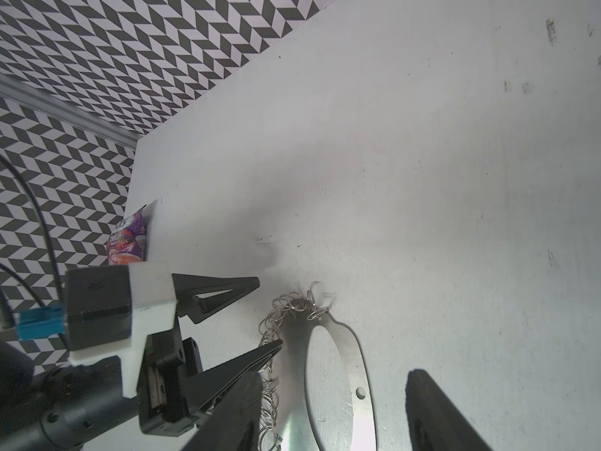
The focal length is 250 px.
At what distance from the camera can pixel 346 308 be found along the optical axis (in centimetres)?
22.8

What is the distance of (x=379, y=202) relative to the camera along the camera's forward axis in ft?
0.754

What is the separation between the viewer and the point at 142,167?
617 millimetres

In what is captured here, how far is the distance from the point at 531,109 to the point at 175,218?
0.495m

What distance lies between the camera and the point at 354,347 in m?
0.215

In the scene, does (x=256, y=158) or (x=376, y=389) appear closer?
(x=376, y=389)

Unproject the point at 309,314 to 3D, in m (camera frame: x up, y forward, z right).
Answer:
(-0.085, 0.251, 0.011)

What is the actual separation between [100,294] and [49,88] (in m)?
0.666

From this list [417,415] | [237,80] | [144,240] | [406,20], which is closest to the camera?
[417,415]

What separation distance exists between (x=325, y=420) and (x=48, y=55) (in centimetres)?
69.1

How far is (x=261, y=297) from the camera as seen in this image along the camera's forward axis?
0.974 feet

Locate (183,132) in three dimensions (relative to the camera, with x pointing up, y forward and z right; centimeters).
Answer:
(17.0, 52.6, -22.8)

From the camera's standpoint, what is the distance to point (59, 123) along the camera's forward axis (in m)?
0.610

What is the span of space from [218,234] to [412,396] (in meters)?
0.332

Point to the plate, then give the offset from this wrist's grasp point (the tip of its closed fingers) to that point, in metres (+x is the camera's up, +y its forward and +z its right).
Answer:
(356, 363), offset (-0.058, 0.119, 0.041)

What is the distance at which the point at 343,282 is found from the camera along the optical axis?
0.772ft

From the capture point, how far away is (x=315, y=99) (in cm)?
31.2

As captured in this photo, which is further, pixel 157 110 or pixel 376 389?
pixel 157 110
